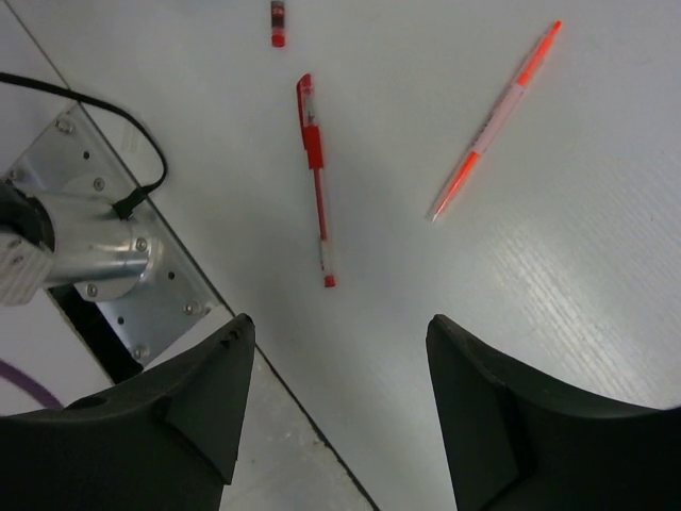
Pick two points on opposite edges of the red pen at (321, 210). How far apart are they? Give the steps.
Physical span ≈ 14.7 cm
Edge pixels: (302, 76), (333, 286)
Apparent span = √((333 − 302)² + (286 − 76)²) = 212 px
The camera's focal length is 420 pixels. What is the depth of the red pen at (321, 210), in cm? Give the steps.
Distance from the camera = focal length × physical span ÷ apparent span = 420 × 14.7 ÷ 212 = 29.1 cm
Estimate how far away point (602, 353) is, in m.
0.262
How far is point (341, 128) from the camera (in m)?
0.290
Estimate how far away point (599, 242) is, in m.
0.259
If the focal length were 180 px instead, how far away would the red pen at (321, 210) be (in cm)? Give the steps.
Distance from the camera = focal length × physical span ÷ apparent span = 180 × 14.7 ÷ 212 = 12.5 cm
